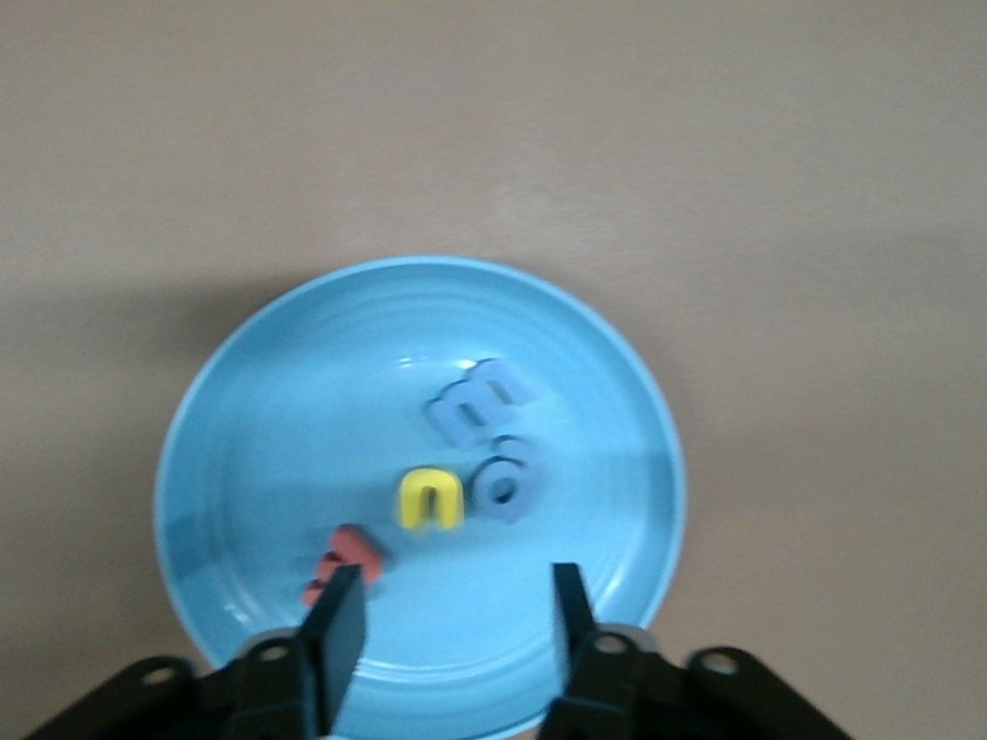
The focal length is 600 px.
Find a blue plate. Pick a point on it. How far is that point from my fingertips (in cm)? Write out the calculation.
Where the fingertips would meet: at (457, 589), depth ~ 16.4 cm
Blue plate: at (296, 435), depth ~ 23.6 cm
Ahead = object depth - fingertip depth = 23.6 - 16.4 = 7.2 cm
Right of the fingertips ~ -6.8 cm
Down from the fingertips ~ -3.5 cm
Straight-line distance = sqrt(ahead**2 + right**2 + down**2) = sqrt(7.2**2 + (-6.8)**2 + (-3.5)**2) = 10.5 cm
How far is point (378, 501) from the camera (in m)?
0.244
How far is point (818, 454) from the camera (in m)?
0.267
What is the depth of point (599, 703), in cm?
9.2
